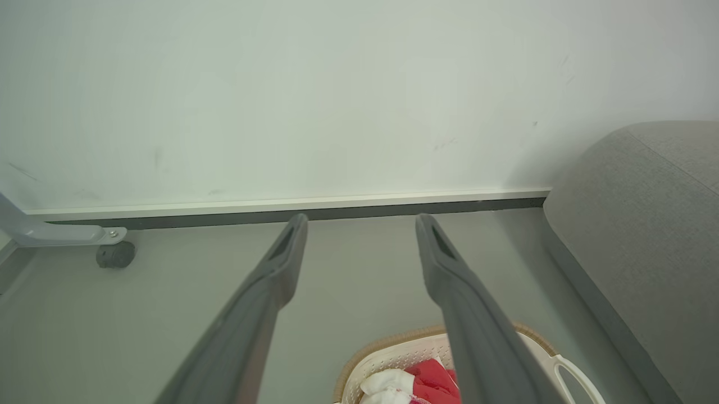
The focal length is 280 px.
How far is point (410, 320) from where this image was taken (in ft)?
1.649

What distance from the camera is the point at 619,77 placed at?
500 millimetres

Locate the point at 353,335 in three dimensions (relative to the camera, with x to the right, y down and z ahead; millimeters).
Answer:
(-16, 215, 478)

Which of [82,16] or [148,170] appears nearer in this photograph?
[82,16]

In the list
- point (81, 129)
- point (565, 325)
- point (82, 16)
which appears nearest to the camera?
point (82, 16)

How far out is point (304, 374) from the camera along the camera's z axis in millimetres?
429

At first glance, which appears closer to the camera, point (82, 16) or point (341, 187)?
point (82, 16)

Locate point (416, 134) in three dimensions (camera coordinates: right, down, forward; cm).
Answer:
(10.6, -15.7, 53.2)

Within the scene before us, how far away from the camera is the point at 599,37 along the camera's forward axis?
445 millimetres

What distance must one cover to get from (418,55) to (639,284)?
0.488 m

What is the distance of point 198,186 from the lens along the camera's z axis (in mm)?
542

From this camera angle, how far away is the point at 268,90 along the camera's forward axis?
1.436ft

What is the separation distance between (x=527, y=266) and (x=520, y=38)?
0.453 metres

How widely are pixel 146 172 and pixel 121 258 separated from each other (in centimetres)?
17.5

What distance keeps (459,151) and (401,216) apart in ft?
0.673

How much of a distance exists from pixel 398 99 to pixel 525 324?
48.3 centimetres

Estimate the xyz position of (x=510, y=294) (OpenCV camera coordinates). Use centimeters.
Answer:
(30.3, 16.6, 55.1)

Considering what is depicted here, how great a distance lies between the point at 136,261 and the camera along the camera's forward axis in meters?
0.537

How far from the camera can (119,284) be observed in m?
0.498

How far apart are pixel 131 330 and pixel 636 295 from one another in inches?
32.23

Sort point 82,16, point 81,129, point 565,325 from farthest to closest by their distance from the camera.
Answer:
point 565,325 → point 81,129 → point 82,16

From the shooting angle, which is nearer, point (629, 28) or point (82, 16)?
point (82, 16)

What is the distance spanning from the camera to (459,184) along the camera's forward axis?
0.638 m
